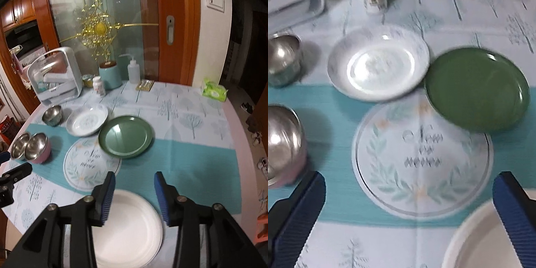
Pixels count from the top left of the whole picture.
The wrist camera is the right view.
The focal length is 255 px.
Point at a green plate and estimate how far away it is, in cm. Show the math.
Pixel: (476, 86)
Opposite edges: (428, 68), (526, 110)
Size in the image = √((526 − 428)² + (110 − 68)²) = 107 px
Physical size ≈ 17.7 cm
Depth = focal length × physical size ÷ size in the image = 255 × 17.7 ÷ 107 = 42.2 cm
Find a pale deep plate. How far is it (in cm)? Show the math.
Pixel: (379, 64)
Opposite edges: (328, 76), (429, 51)
Size in the image = √((429 − 328)² + (76 − 51)²) = 104 px
Physical size ≈ 17.8 cm
Depth = focal length × physical size ÷ size in the image = 255 × 17.8 ÷ 104 = 43.6 cm
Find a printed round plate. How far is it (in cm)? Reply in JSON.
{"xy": [423, 155], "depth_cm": 35.7}
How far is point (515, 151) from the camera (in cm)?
35.3
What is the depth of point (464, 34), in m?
0.498
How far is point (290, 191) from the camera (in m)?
0.328
